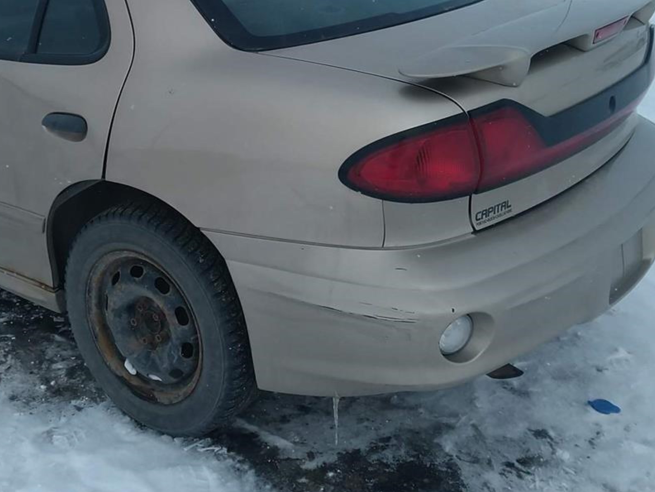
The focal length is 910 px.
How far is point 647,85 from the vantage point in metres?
2.94

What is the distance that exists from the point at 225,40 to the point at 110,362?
1.05m

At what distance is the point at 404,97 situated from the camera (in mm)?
2110

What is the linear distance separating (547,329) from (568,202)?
35 centimetres

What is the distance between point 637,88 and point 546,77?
59 centimetres

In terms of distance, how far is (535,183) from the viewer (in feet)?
7.78

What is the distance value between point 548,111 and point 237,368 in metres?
1.04

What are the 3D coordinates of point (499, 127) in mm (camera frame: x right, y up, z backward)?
(406, 282, -2191)

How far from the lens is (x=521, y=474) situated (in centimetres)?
262

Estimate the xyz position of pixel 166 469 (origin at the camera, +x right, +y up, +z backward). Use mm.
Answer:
(-449, -617, -2574)

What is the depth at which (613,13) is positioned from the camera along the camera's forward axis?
2627mm

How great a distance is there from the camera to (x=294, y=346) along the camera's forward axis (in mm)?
2308

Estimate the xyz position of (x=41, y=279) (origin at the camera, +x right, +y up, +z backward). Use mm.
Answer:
(-907, -108, -2855)

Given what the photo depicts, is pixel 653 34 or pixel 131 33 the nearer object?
pixel 131 33

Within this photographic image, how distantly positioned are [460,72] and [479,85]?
6.3 inches

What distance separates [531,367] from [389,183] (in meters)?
1.25

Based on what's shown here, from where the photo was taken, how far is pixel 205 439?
272cm

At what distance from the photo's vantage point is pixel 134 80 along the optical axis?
2.40m

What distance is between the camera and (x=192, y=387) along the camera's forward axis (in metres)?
2.59

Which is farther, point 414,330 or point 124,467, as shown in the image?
point 124,467

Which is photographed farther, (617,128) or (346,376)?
(617,128)
